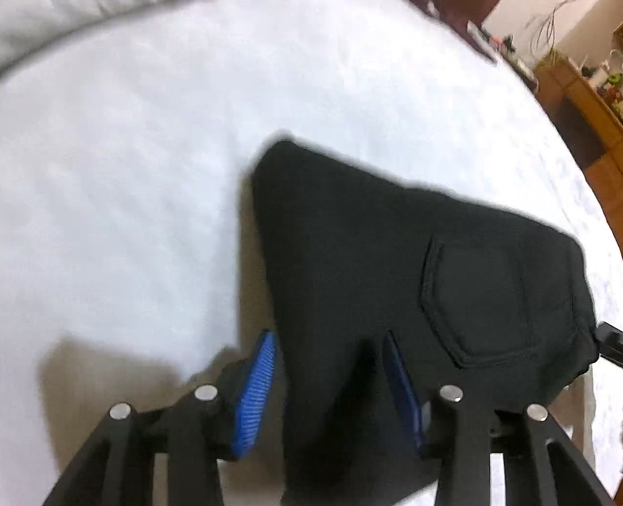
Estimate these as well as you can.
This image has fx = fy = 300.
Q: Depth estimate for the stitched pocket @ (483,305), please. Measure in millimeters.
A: 168 millimeters.
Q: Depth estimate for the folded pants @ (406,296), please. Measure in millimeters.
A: 152 millimeters.
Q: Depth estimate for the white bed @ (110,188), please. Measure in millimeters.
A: 142 millimeters.
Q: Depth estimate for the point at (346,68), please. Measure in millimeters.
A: 312 millimeters.
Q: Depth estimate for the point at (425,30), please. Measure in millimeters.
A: 600 millimeters.
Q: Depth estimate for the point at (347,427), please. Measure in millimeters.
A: 109 millimeters.
